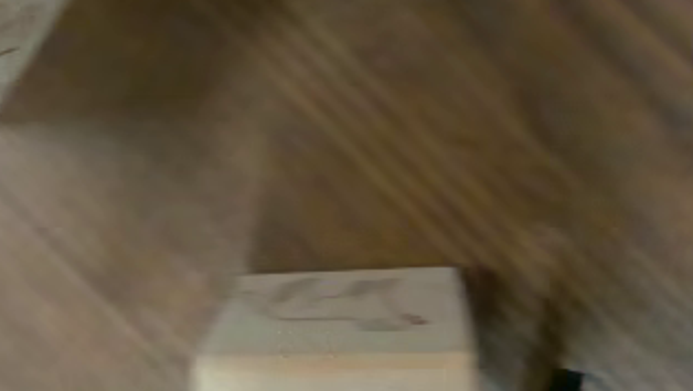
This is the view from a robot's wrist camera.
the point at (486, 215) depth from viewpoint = 102 millimeters
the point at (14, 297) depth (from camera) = 110 millimeters
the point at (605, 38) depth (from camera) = 95 millimeters
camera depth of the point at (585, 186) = 100 millimeters
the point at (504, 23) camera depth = 96 millimeters
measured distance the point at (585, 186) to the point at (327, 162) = 35 millimeters
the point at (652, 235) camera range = 101 millimeters
